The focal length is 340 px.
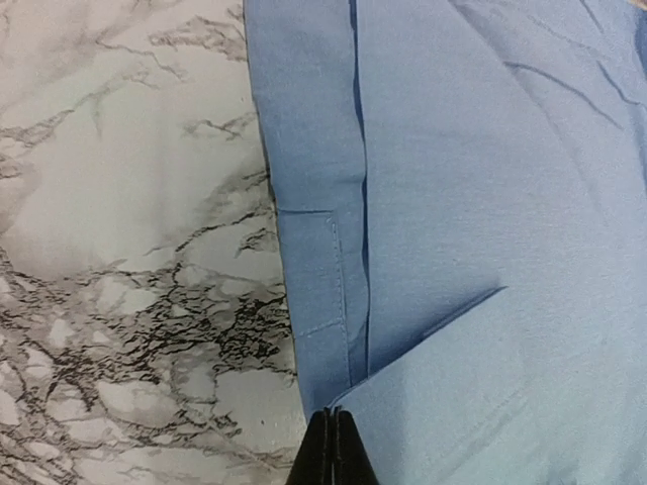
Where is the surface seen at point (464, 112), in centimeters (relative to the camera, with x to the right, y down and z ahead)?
(6.8, -6.9, 15.4)

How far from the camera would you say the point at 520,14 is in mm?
167

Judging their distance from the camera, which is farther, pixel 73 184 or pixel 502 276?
pixel 502 276

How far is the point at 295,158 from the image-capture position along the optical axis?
140 mm

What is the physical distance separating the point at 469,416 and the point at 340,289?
94 mm

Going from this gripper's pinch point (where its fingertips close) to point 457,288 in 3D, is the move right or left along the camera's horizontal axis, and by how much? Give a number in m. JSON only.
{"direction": "right", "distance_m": 0.058}

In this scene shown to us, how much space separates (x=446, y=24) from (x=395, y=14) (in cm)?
3.0

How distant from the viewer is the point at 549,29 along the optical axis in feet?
0.563

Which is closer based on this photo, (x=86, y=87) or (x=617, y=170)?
(x=86, y=87)

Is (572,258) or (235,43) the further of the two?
(572,258)

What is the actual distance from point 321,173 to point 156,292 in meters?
0.086

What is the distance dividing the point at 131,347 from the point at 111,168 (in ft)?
0.258

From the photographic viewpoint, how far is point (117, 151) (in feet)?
0.418

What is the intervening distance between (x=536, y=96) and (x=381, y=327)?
0.162 meters

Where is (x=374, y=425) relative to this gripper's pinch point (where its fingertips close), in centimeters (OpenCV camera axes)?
(1.9, 2.5, 4.4)

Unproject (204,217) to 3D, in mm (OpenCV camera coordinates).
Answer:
(-51, -13, 133)

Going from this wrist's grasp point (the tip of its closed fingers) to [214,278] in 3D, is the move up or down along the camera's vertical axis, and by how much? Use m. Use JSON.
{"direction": "up", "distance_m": 0.041}

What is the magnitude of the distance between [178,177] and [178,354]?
0.074 meters

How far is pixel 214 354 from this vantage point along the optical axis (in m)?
0.132

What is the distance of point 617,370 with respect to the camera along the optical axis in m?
0.171

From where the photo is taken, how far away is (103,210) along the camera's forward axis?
12.6cm

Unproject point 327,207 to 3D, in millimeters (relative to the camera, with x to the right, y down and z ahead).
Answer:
(-1, -17, 142)

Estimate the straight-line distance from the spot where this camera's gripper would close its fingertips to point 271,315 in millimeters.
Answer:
57

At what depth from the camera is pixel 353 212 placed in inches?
5.66

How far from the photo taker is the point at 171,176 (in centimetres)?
13.1
